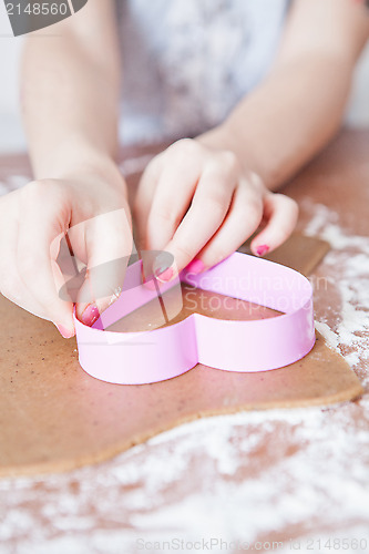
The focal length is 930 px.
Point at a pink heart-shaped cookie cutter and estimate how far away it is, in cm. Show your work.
Pixel: (203, 328)
Opposite edges: (79, 352), (311, 304)
Span in pixels = sqrt((311 - 79)^2 + (352 - 304)^2) = 237 px
Physical span ≈ 10.0 cm
Depth = focal length * physical span / span in pixels = 930 * 10.0 / 237 = 39.2 cm
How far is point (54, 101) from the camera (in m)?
0.564
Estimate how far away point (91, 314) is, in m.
0.399
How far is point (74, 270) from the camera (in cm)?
44.0
